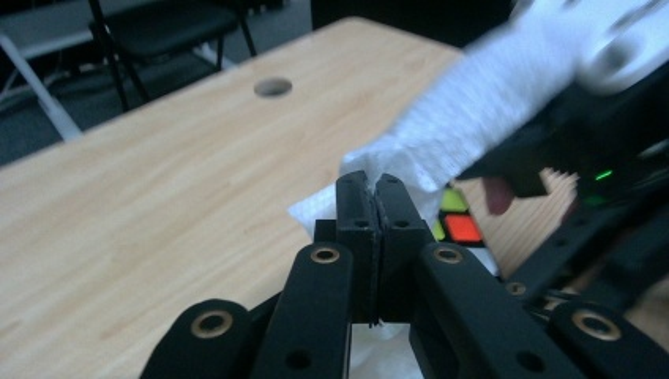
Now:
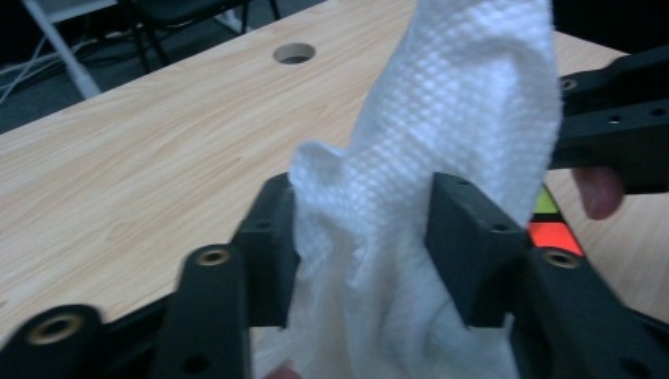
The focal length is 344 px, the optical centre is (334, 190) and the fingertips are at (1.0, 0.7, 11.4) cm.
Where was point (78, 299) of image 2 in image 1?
[89, 314]
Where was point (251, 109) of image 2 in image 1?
[237, 139]
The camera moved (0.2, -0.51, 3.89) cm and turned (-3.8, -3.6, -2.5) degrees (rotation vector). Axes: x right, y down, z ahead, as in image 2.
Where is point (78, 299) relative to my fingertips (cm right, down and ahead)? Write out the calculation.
Same point in image 1: (89, 314)
Lens distortion: small
With the camera's turn undone = (89, 314) rotated by (3.8, 3.6, 2.5) degrees = (120, 275)
Shift in x = 120 - 78 = 42 px
Pixels from centre = 120 - 334 = -214 px
Depth = (focal length · move right - pixels from centre · move ahead) / shift = (344 · 0.2 - (-214) · 3.89) / 42 = (68.8 - (-832.46)) / 42 = 901.26 / 42 = 21.5 cm
Right of the camera ≈ -16.2 cm
Down from the camera ≈ 6.9 cm
From the fingertips = (right, down, depth) - fingertips = (-16.2, 6.9, 21.5) - (1.0, 0.7, 11.4) = (-17.2, 6.2, 10.1) cm
If I closed now, would that point be between the fingertips? no
